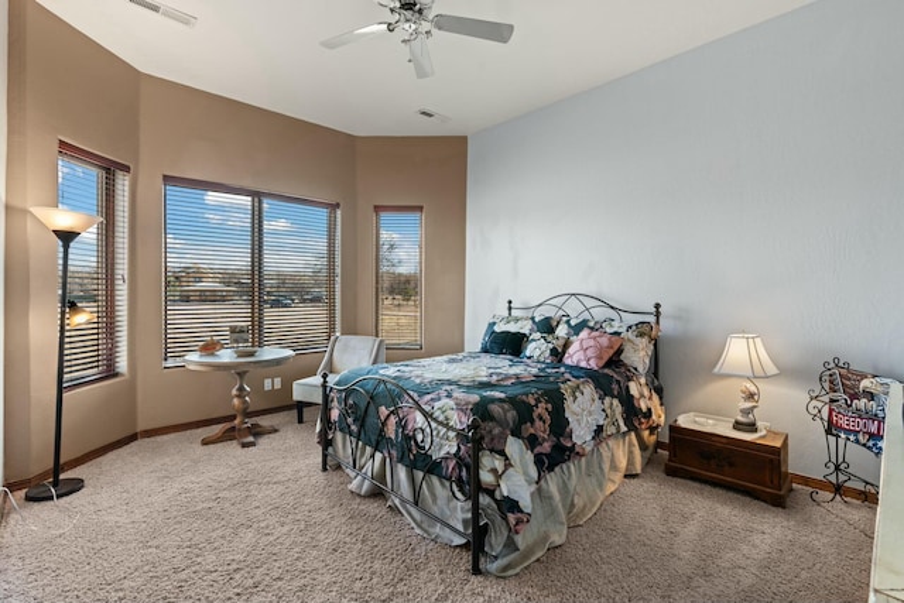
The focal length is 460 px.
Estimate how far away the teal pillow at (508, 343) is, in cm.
418.4
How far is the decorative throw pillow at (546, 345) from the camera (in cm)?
385.4
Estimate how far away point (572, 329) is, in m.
3.951
